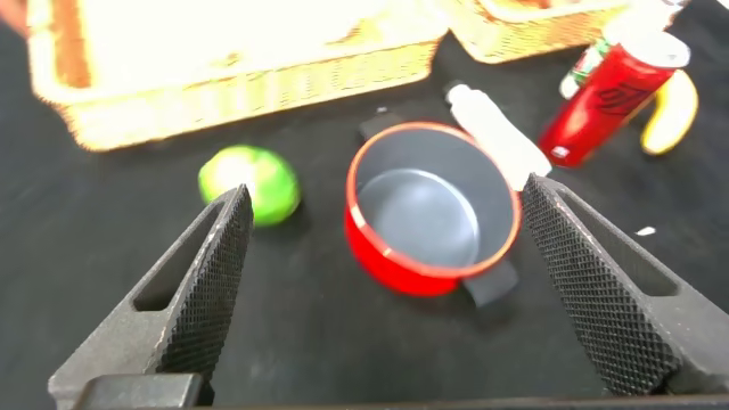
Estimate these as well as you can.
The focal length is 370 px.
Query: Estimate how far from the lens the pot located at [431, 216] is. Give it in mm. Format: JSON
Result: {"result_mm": 371}
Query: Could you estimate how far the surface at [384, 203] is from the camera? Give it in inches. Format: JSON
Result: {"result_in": 14.6}
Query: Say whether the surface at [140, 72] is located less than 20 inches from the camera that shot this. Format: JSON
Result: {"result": true}
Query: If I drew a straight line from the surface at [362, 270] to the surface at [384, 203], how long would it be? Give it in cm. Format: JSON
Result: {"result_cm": 7.5}
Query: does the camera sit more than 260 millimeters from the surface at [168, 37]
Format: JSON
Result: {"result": true}
